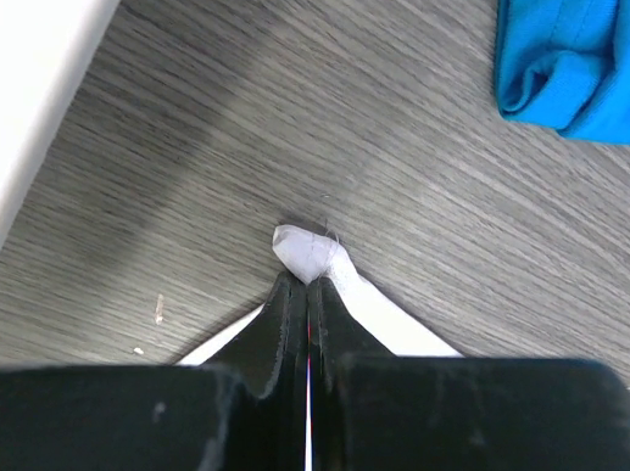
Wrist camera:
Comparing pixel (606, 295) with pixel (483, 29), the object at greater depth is pixel (606, 295).
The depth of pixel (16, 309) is 14.3 cm.
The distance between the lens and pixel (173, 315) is 15.2 cm.
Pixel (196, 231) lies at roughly 14.1 cm from the camera.
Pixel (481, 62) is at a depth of 13.1 cm.
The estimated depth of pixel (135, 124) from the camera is 12.5 cm.
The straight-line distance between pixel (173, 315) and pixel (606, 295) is 15.5 cm.
